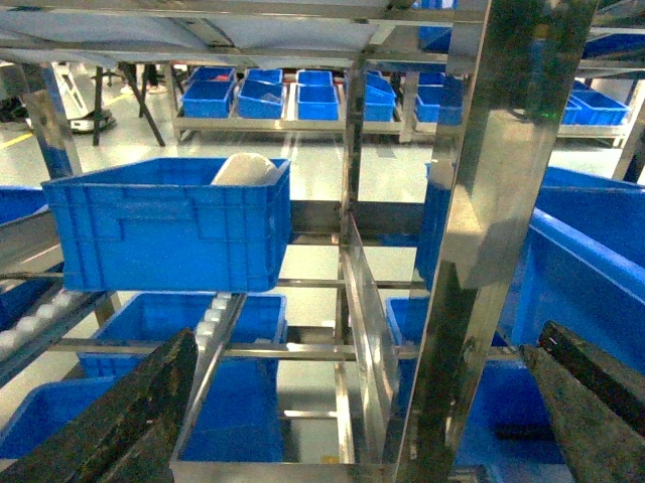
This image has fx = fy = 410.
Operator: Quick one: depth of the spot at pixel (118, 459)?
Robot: Estimated at 0.069m.
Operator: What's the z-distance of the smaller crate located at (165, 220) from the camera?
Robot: It's roughly 0.570m from the lens.
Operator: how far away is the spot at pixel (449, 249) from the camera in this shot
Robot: Roughly 0.188m from the viewpoint.
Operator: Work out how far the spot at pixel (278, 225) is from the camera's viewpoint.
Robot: Roughly 0.708m.
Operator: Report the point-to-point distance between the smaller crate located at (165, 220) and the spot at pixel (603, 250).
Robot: The distance is about 0.514m.
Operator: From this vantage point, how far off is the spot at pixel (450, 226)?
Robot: 0.183m, roughly.
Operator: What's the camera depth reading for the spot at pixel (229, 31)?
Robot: It's about 0.464m away.
